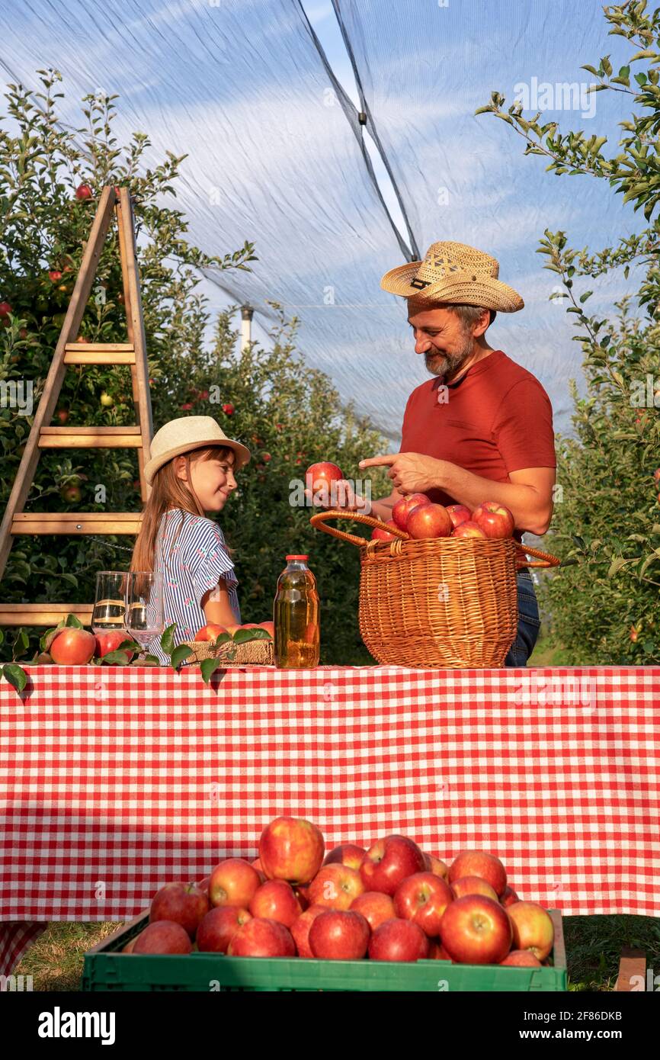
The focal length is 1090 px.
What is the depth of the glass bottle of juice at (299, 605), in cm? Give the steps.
Edge pixels: (296, 555), (296, 669)
True span ~ 27.0 cm
Span in pixels = 669 - 555 = 114 px
Distance from the camera = focal length * true span / span in pixels = 1090 * 27.0 / 114 = 258.2 cm
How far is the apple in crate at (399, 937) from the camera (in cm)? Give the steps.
Edge pixels: (369, 943), (429, 943)
True span ~ 9.2 cm
Span in pixels = 429 - 369 = 60 px
Distance from the camera = focal length * true span / span in pixels = 1090 * 9.2 / 60 = 167.1 cm
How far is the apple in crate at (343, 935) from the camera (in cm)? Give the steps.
Edge pixels: (308, 935), (370, 935)
True span ~ 9.5 cm
Span in pixels = 370 - 308 = 62 px
Distance from the camera = focal length * true span / span in pixels = 1090 * 9.5 / 62 = 167.0 cm
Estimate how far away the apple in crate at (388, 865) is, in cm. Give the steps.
Edge pixels: (364, 885), (416, 844)
True span ~ 11.5 cm
Span in pixels = sqrt((416 - 364)**2 + (885 - 844)**2) = 66 px
Distance from the camera = focal length * true span / span in pixels = 1090 * 11.5 / 66 = 189.9 cm
